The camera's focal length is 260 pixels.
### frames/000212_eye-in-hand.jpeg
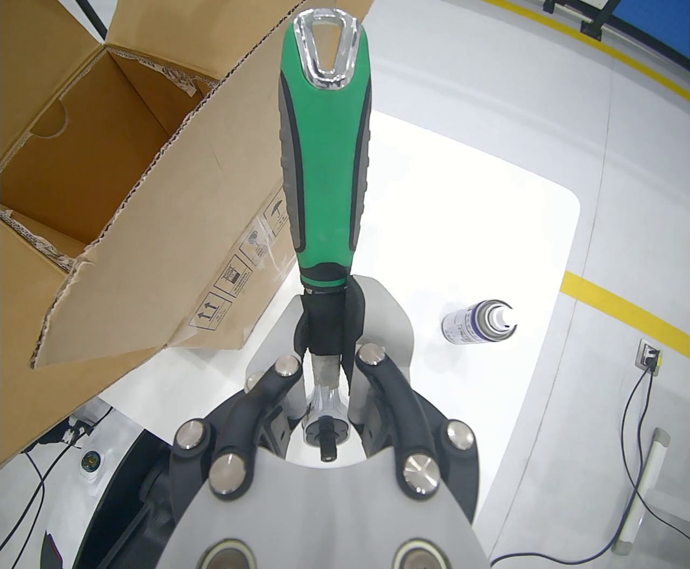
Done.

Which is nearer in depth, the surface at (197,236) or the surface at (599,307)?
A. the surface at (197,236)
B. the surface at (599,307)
A.
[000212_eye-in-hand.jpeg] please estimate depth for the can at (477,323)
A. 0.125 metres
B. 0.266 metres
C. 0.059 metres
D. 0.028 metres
B.
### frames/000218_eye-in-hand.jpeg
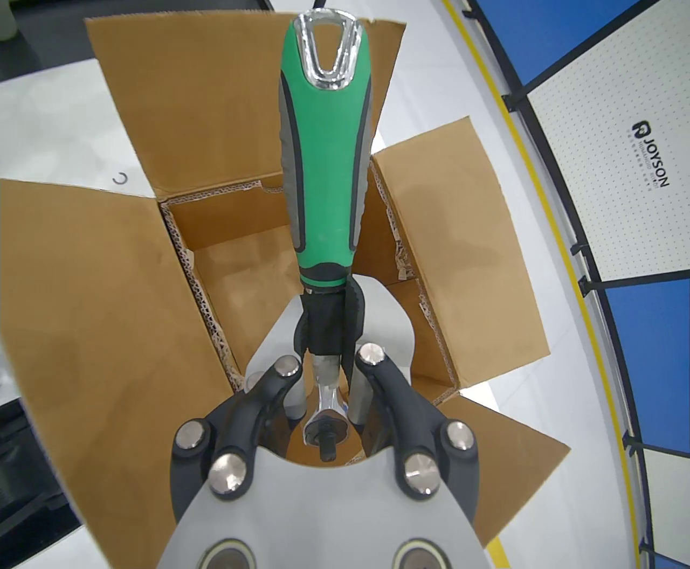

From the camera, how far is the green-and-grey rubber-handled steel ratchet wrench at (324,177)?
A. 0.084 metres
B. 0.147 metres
A.
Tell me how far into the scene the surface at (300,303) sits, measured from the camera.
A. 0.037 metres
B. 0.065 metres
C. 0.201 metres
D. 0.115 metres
D.
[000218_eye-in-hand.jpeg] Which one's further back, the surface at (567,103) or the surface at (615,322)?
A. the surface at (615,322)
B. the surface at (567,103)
A.
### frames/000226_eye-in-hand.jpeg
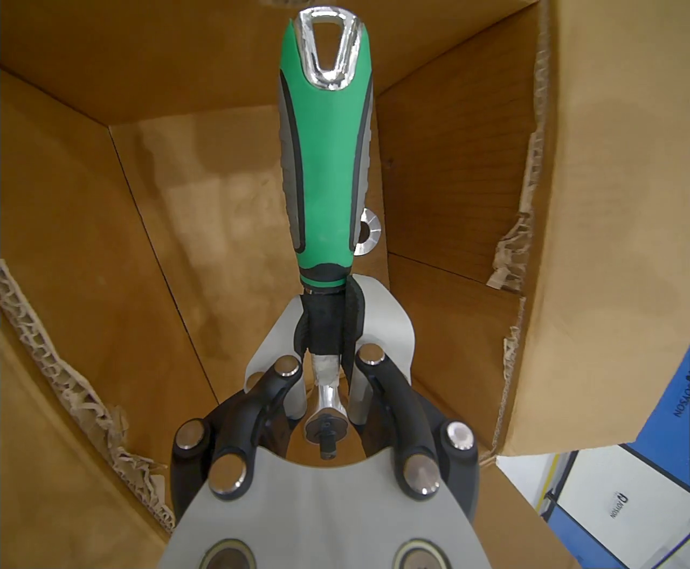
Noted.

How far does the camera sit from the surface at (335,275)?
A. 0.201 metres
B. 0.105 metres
B.
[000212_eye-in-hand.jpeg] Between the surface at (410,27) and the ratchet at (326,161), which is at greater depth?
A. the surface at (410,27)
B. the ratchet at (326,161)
A.
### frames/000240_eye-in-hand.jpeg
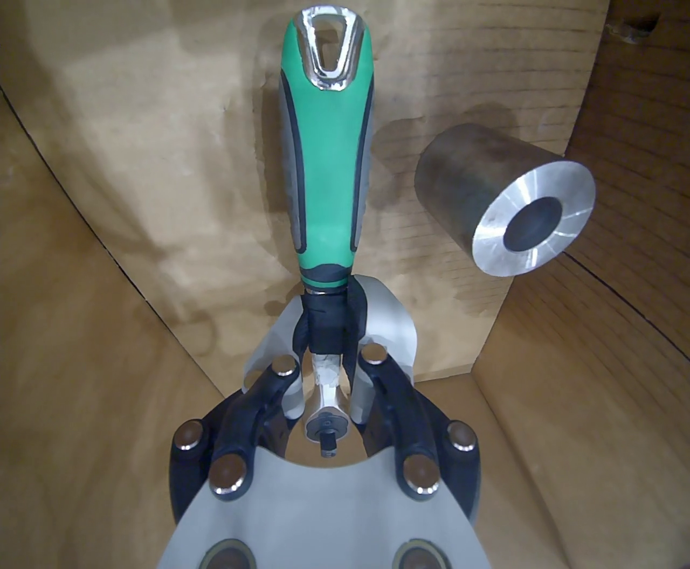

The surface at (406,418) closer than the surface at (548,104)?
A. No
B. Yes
B.
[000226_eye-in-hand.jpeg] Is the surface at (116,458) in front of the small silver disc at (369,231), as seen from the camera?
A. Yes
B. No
A.
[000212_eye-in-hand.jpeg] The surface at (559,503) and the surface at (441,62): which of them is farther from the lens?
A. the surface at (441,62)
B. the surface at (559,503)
A.
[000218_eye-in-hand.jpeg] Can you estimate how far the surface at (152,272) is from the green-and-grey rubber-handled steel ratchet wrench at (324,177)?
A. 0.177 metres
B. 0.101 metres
A.
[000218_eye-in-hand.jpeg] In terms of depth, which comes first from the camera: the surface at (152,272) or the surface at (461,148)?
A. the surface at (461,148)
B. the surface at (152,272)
B.
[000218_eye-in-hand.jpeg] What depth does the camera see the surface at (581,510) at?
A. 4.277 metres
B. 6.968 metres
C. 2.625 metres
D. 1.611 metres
D.
